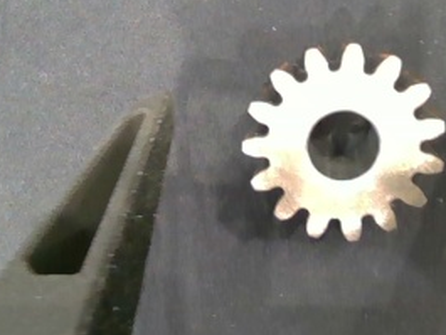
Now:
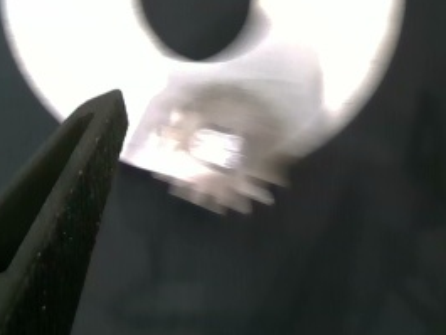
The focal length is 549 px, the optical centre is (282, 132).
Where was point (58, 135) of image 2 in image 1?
on the gripper
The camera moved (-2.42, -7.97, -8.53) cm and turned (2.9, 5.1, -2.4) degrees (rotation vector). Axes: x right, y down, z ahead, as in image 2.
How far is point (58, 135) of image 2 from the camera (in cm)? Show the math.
Match in image 1: it moves with the camera, so can't triangulate
Depth by eye ≈ 10.5 cm
